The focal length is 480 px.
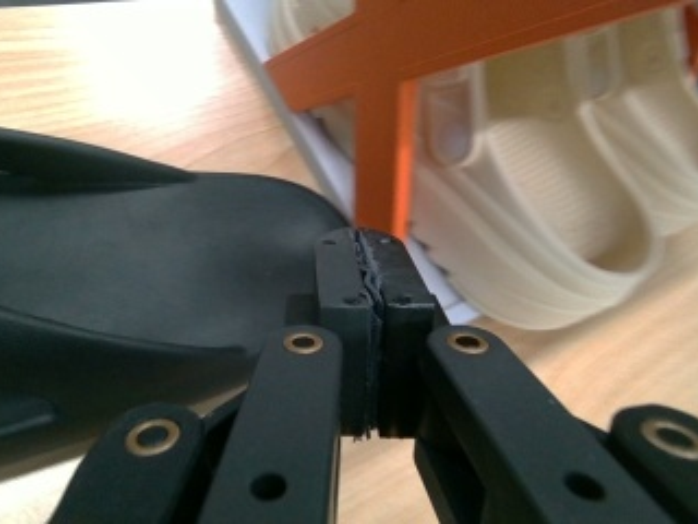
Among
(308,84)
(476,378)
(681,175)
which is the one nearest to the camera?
(476,378)

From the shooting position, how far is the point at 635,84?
0.869ft

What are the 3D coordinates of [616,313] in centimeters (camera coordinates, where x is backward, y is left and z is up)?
(-28.6, -15.3, -3.0)

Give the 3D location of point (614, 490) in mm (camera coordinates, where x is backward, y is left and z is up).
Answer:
(-49, -26, -23)

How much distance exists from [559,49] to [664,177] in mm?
89

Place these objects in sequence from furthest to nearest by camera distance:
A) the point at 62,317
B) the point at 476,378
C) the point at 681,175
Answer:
the point at 681,175, the point at 62,317, the point at 476,378

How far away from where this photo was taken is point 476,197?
0.209 metres

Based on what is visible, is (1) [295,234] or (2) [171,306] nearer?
(2) [171,306]

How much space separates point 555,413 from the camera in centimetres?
6.0

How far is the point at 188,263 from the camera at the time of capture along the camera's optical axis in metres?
0.183

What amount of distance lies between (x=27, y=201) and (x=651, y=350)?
32.2 cm

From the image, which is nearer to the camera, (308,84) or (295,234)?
(295,234)

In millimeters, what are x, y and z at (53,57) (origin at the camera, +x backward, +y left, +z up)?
(-234, 155, 107)

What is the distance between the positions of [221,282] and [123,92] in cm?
13.1

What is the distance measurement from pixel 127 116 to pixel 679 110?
0.983 ft

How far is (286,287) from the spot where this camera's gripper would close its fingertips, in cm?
8.5

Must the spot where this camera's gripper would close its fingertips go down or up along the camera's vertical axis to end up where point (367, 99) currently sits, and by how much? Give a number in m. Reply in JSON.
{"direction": "up", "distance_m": 0.070}

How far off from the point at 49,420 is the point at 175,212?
8.8 cm

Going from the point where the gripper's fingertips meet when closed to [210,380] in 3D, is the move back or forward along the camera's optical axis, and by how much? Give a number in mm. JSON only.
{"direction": "forward", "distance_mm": 53}

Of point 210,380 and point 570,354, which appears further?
point 570,354

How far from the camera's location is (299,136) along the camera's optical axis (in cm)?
25.7

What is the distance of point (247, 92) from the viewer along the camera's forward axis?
0.269 metres

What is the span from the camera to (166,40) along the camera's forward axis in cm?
26.7

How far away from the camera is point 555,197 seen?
23.6 centimetres

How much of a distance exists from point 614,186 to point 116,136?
24.2 centimetres

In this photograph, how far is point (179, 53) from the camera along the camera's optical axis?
26.5cm

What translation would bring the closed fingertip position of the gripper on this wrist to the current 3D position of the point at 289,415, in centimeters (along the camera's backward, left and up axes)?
(5.5, 0.7, -1.7)
